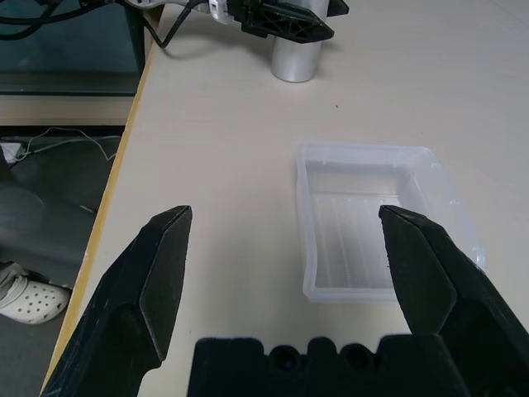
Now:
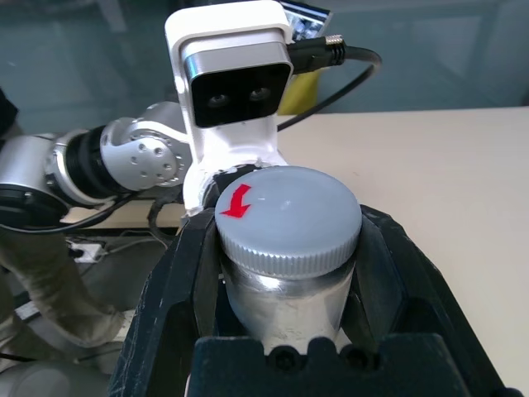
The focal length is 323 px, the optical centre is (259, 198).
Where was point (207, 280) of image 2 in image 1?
on the gripper
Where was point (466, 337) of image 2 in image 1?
on the gripper
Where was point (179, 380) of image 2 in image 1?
on the gripper
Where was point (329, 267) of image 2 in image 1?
moved
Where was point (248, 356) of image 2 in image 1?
on the gripper
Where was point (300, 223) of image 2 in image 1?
out of view
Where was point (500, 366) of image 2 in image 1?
[466, 117]
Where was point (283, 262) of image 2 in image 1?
out of view
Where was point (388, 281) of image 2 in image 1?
on the gripper
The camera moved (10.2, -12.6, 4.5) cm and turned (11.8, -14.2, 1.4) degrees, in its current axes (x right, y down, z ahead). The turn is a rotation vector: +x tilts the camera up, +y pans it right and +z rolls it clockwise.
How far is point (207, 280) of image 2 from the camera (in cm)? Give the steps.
In image 1: it moves with the camera, so can't triangulate
Estimated depth: about 9.8 cm
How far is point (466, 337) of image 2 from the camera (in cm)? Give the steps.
In image 1: it moves with the camera, so can't triangulate
Estimated depth: about 7.3 cm
